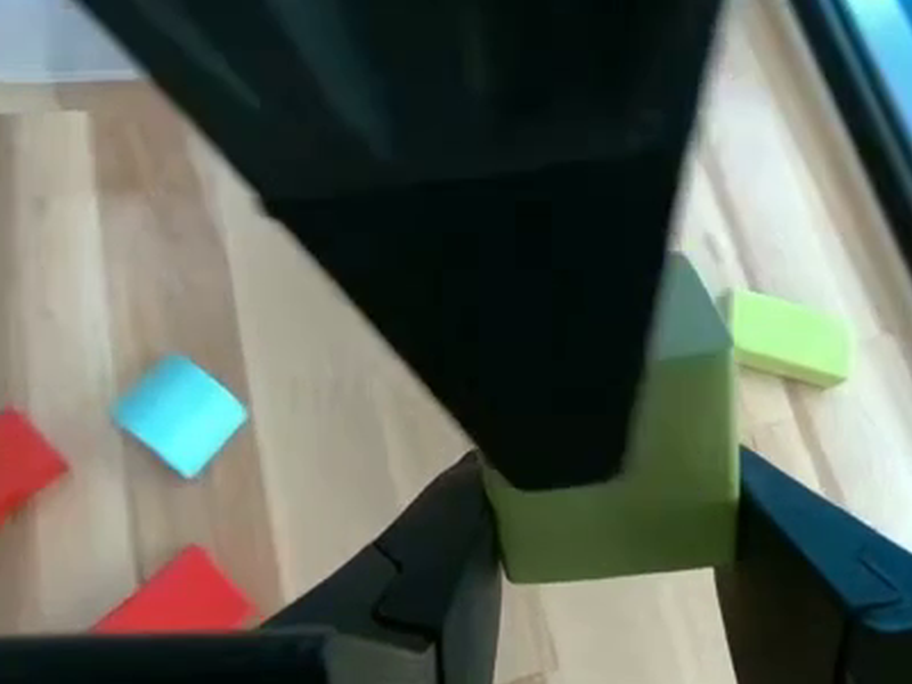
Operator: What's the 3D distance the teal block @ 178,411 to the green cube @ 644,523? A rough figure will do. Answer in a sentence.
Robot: The straight-line distance between the teal block @ 178,411 and the green cube @ 644,523 is 205 mm.
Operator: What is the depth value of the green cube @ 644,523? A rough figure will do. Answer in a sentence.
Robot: The green cube @ 644,523 has a depth from the camera of 88 mm.
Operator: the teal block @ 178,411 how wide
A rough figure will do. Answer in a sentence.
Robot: Side to side, the width of the teal block @ 178,411 is about 34 mm.
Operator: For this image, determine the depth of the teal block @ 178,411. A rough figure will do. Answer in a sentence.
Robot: The teal block @ 178,411 has a depth from the camera of 246 mm.
